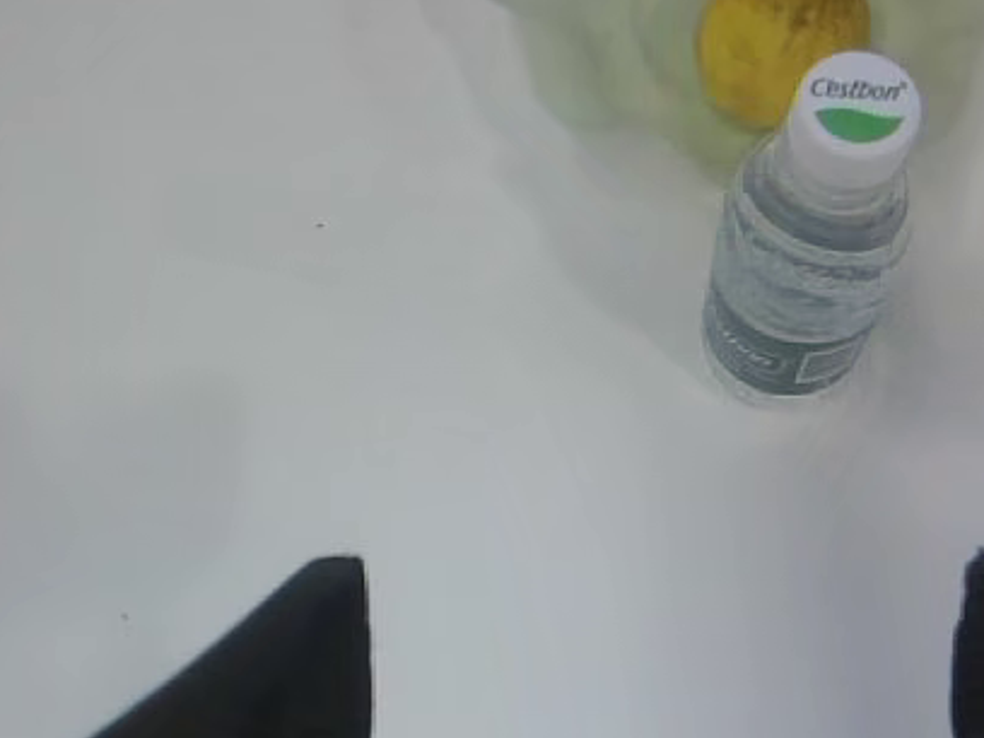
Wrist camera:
### Which side of the yellow pear do I put my fingers on to slide it closer to the gripper, left or right, in the camera view?
Right.

### If I pad the canvas so the yellow pear ends up centred, which side needs no padding, left or right?
Left.

